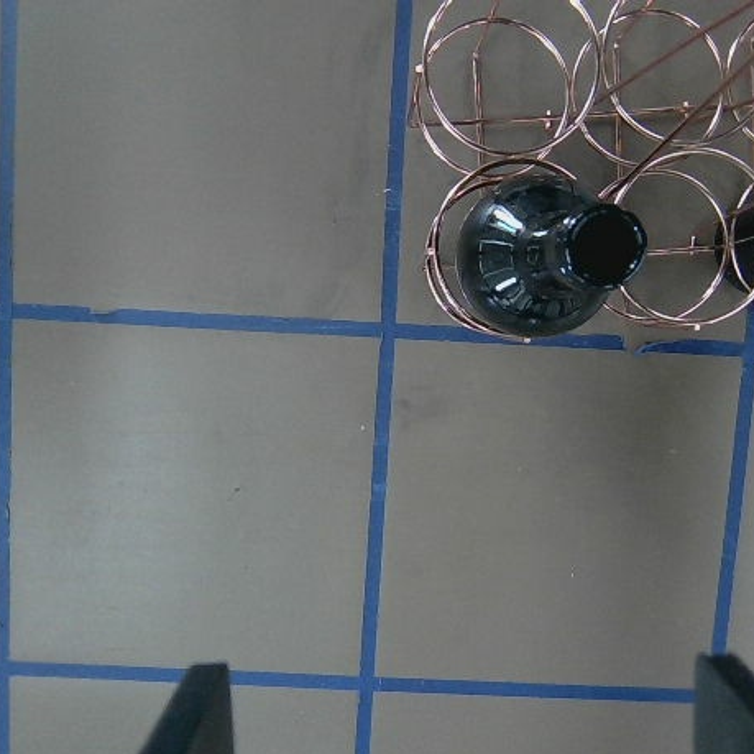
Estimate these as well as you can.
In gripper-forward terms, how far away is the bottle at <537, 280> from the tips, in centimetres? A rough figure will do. 15 centimetres.
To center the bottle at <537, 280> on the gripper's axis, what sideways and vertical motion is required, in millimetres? Go 42 millimetres right and 90 millimetres up.
